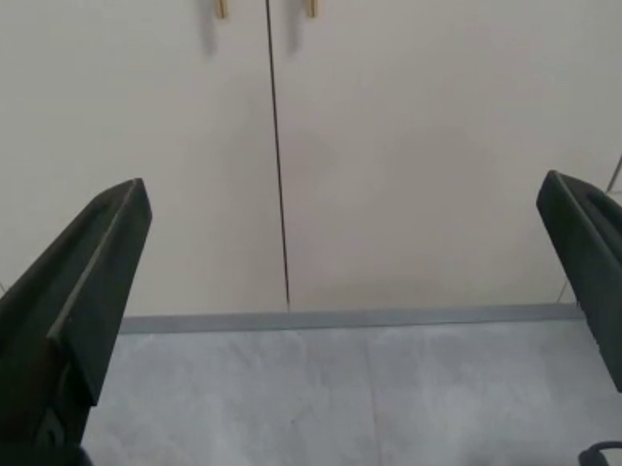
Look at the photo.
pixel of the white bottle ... white bottle not visible
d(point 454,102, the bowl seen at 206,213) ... not in the image
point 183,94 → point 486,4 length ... 30.5 centimetres
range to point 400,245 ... 69.2 centimetres
